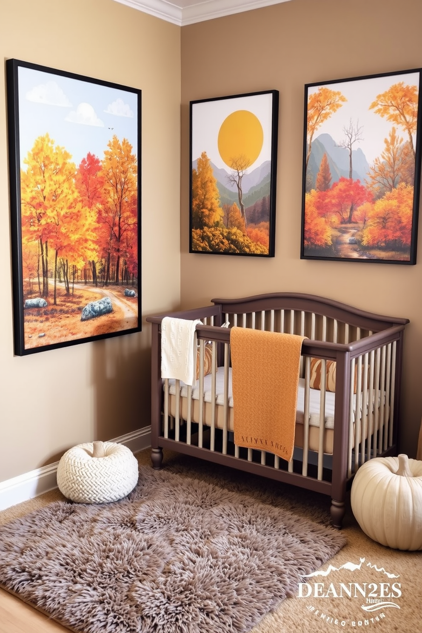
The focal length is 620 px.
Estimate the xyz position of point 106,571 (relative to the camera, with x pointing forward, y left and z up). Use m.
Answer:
(2.18, 0.37, -0.90)

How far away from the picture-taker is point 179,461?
129 inches

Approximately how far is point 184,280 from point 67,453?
1311mm

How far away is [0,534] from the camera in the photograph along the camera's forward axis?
8.01 ft

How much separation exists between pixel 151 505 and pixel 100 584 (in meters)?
0.59

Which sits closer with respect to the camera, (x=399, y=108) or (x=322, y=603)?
(x=322, y=603)

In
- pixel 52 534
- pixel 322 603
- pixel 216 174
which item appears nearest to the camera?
pixel 322 603

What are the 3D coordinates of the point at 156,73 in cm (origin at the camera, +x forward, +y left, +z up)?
(335, 29, 132)

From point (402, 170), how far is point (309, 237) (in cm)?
56

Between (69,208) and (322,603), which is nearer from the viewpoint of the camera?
(322,603)

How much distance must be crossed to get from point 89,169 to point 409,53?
5.09 ft

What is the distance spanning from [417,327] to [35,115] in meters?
1.95

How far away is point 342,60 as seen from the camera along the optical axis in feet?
9.65

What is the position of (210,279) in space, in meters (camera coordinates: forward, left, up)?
(3.55, 0.00, 0.21)

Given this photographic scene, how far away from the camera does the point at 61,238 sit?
9.33ft

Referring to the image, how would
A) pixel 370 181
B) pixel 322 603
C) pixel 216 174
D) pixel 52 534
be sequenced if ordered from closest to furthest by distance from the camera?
pixel 322 603 < pixel 52 534 < pixel 370 181 < pixel 216 174

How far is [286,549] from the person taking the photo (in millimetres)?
2338

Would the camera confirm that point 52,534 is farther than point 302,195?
No

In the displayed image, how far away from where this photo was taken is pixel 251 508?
8.79 feet

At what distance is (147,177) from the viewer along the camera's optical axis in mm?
3334

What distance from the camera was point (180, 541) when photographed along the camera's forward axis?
93.6 inches

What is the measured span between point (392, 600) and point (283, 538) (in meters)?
0.48

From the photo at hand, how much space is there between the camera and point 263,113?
3.18 metres
